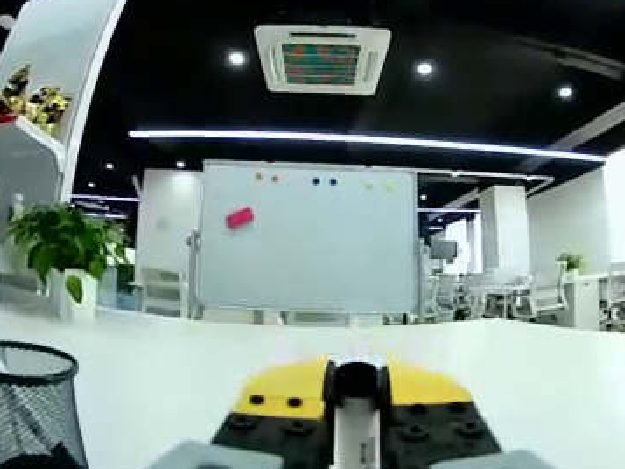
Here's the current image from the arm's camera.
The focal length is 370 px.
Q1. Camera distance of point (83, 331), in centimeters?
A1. Its depth is about 70.2 cm.

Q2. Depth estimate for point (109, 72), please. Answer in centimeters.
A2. The camera is 344.0 cm from point (109, 72).

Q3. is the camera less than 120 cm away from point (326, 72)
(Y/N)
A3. N

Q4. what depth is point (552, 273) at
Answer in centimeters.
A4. Depth: 329.5 cm.

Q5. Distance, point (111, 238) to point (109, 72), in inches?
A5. 139.7 in or so.

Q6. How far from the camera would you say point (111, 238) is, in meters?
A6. It's 0.931 m away.

